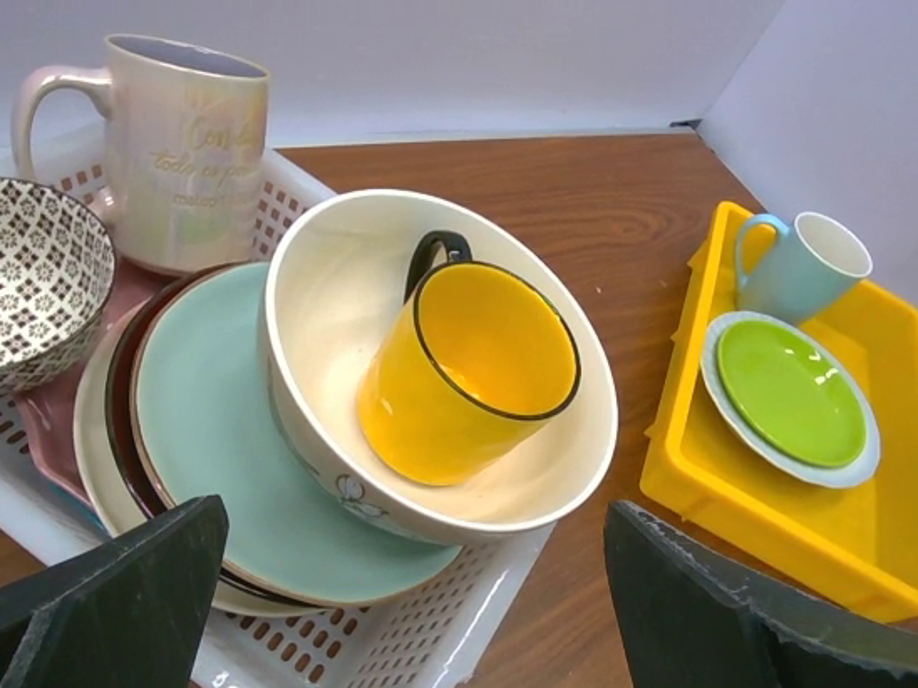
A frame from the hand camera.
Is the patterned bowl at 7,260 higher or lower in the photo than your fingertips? higher
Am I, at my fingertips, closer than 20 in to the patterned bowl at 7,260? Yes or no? yes
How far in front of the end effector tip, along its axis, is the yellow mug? ~7.0 in
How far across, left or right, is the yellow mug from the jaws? 1.0 in to the right
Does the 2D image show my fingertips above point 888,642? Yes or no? yes
